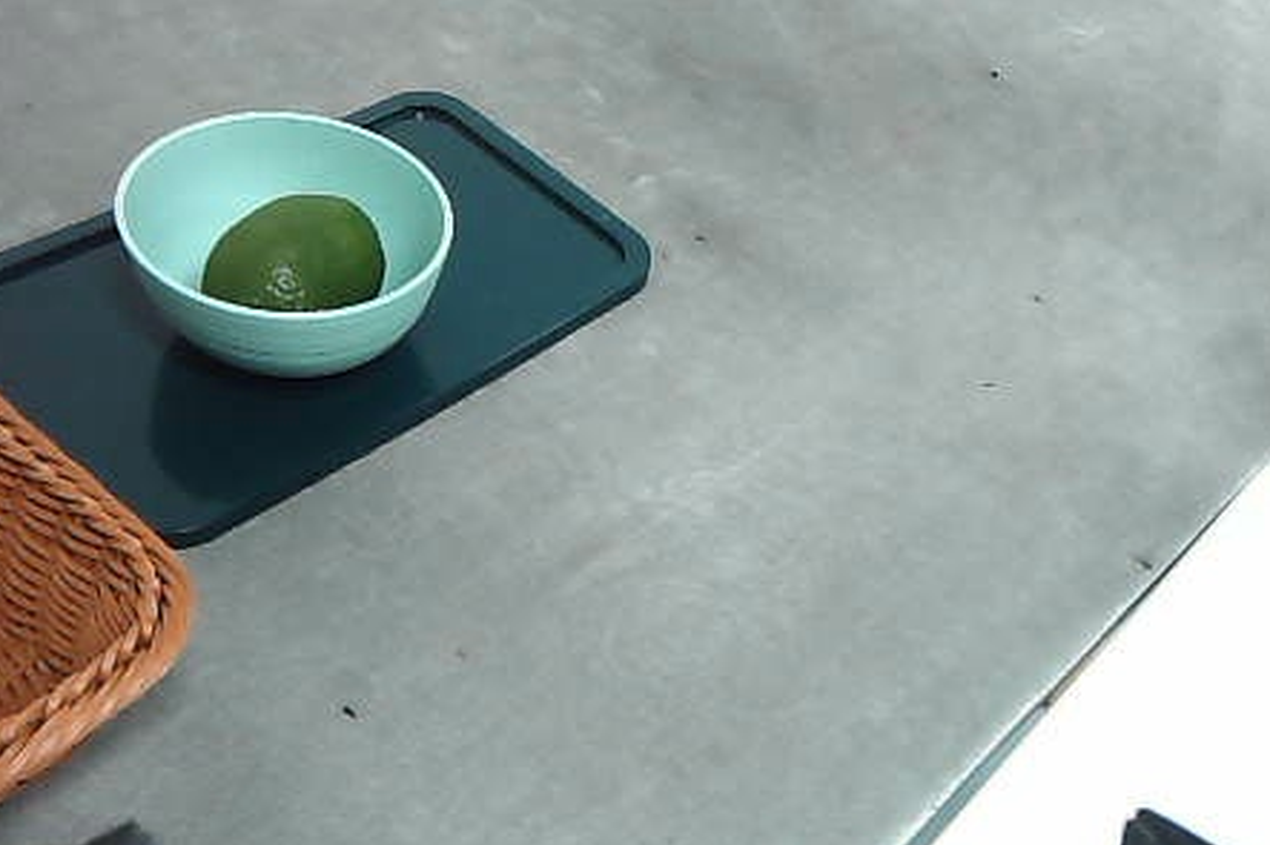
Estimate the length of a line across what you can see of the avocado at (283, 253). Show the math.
True size ≈ 6.3 cm
Endpoints: (210, 253), (382, 253)
Size in the image = 382 − 210 = 172 px
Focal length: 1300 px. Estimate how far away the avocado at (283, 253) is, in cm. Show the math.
Depth = focal length × true size / size in the image = 1300 × 6.3 / 172 = 47.6 cm
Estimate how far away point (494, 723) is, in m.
0.429
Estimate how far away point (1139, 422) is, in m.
0.581
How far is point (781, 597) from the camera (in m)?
0.483
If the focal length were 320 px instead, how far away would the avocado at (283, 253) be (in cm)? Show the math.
Depth = focal length × true size / size in the image = 320 × 6.3 / 172 = 11.7 cm
